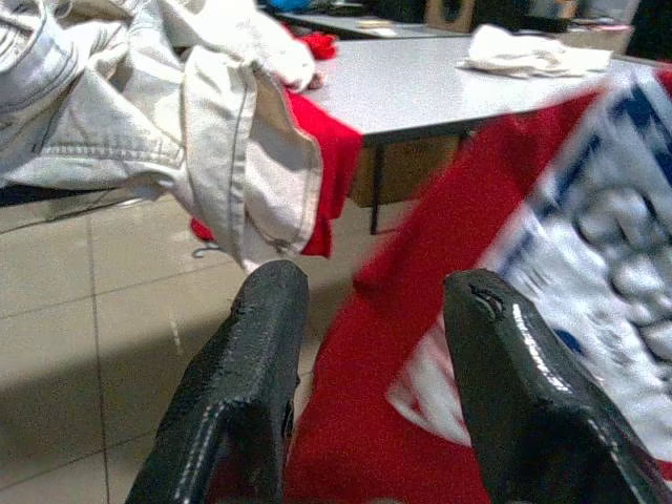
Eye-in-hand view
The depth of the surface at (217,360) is 6.4 cm.
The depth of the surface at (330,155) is 44.0 cm.
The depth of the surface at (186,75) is 35.6 cm.
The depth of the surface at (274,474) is 6.6 cm.
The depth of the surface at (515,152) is 26.3 cm.
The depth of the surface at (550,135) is 25.0 cm.
